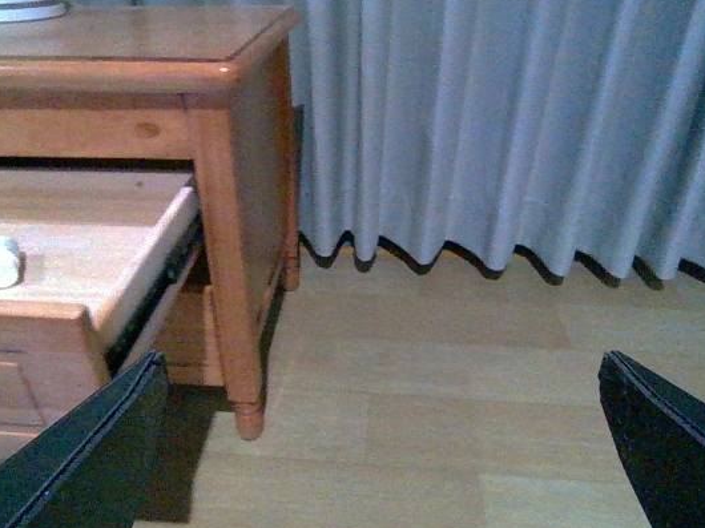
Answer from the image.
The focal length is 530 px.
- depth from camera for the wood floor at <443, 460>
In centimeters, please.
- 72.1 cm.
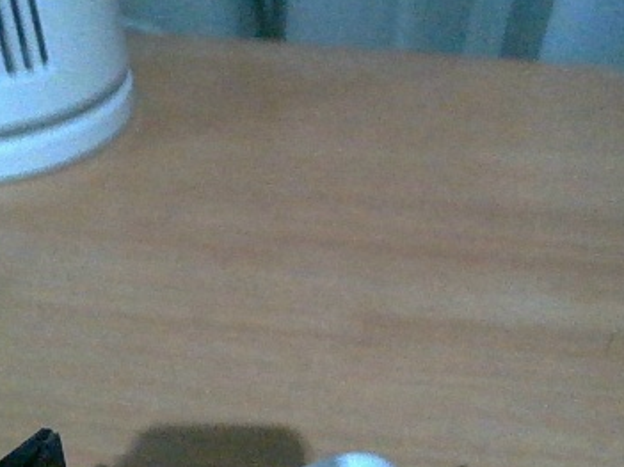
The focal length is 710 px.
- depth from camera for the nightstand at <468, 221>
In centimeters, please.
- 25.5 cm.
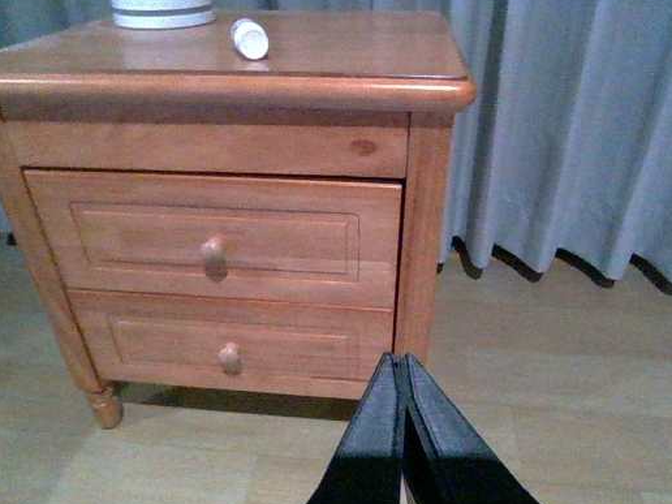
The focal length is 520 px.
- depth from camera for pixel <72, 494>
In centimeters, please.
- 66.2 cm.
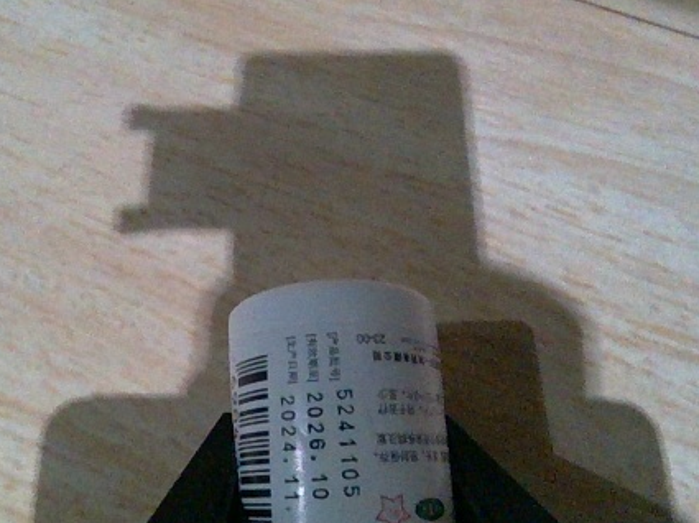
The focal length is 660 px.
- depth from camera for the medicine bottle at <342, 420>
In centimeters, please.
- 7.9 cm.
